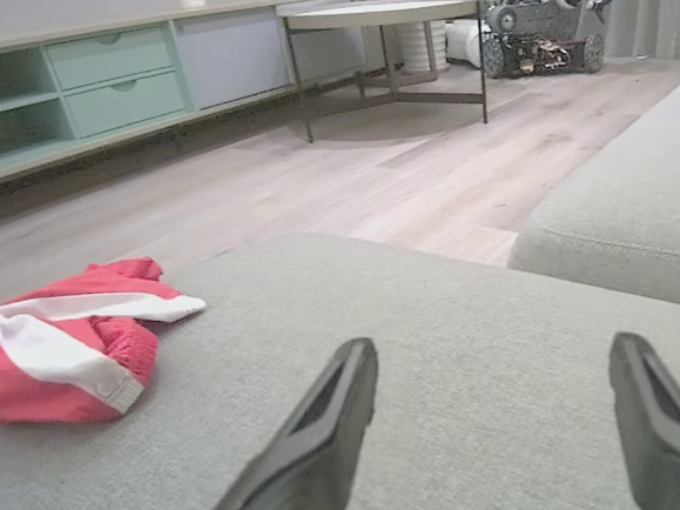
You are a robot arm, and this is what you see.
Between the spot at pixel column 209, row 158 and the spot at pixel column 512, row 12, the one that comes first in depth is the spot at pixel column 209, row 158.
Between the spot at pixel column 189, row 178 and the spot at pixel column 571, row 39, the one that comes first in depth is the spot at pixel column 189, row 178.
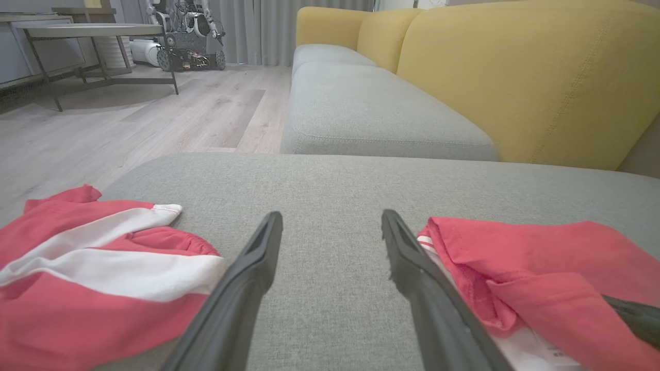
Between the spot at pixel column 266, row 158 and the spot at pixel column 126, row 215, the one that comes first in depth is the spot at pixel column 126, row 215.
Between the spot at pixel column 497, row 163 and the spot at pixel column 539, row 158, the one that comes first in depth is the spot at pixel column 497, row 163.
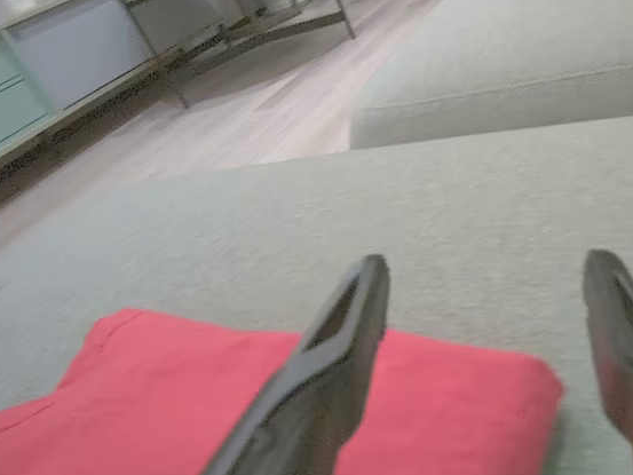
Between the spot at pixel column 189, row 212 and the spot at pixel column 167, row 298, the one that comes first in depth is the spot at pixel column 167, row 298.
Between the spot at pixel column 475, row 60 and the spot at pixel column 323, row 44, the one that comes first in depth is the spot at pixel column 475, row 60.
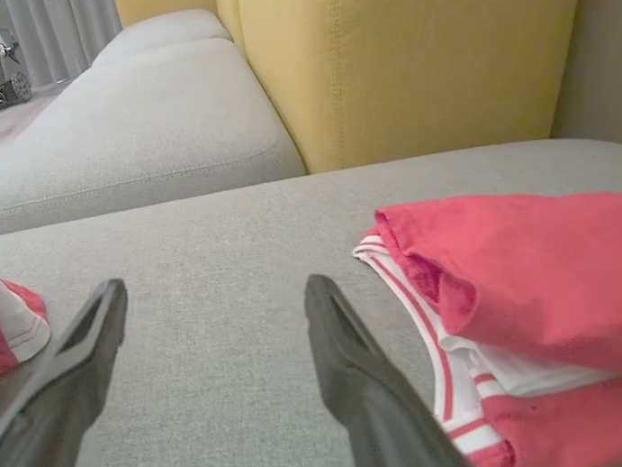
Between the spot at pixel column 380, row 178 and the spot at pixel column 8, row 188, the one that comes first in depth is the spot at pixel column 380, row 178.
Between the spot at pixel column 455, row 62 and the spot at pixel column 234, row 126, the one that comes first in depth is the spot at pixel column 455, row 62.
